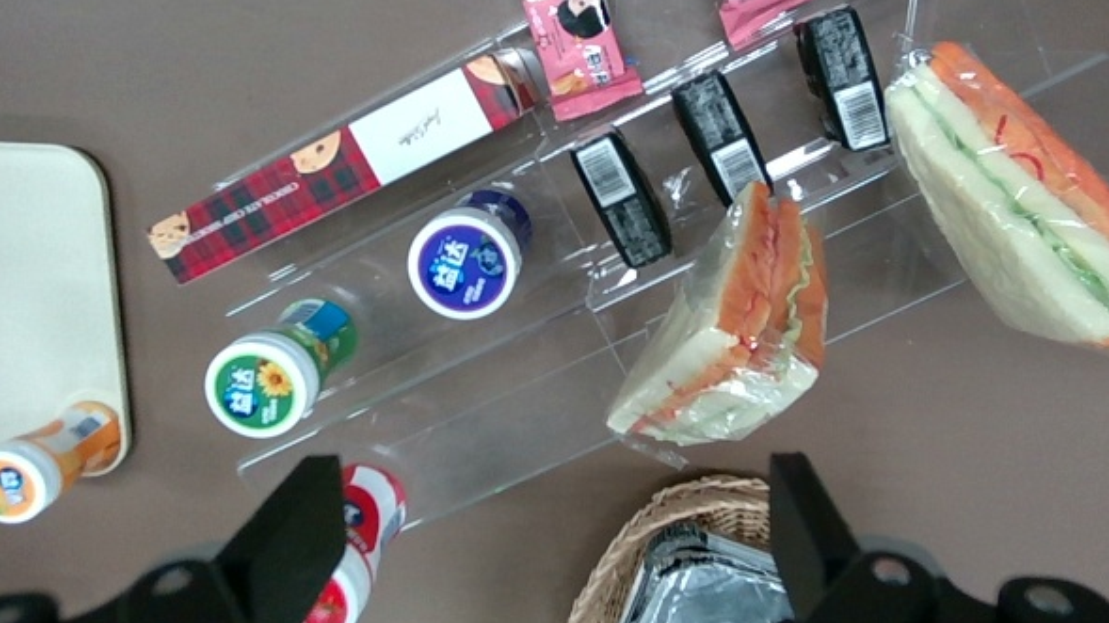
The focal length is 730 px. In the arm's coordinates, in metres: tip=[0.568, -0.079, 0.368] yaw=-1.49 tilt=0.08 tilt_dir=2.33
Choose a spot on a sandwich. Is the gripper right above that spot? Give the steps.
Sandwich: at (1059, 253)
Going straight down, the gripper lands at: (619, 233)
Error right in the picture ≈ 0.179 m
Error up in the picture ≈ 0.010 m, ignoring height (the point only appears below the landing spot because of the viewpoint)
Picture right, in the arm's axes = (cos(yaw), sin(yaw)) = (cos(-1.49), sin(-1.49)) = (0.081, -0.997)
Picture up, in the arm's axes = (-sin(yaw), cos(yaw)) = (0.997, 0.081)
Move = error right × picture right + error up × picture up = 0.179 × (0.081, -0.997) + 0.010 × (0.997, 0.081) = (0.024, -0.178) m
Target = tip + move = (0.568, -0.079) + (0.024, -0.178) = (0.592, -0.257) m
Length of the move = √(0.024² + (-0.178)²) = 0.180 m
Lined up (within 0.02 m)? 0.180 ≥ 0.02, so no
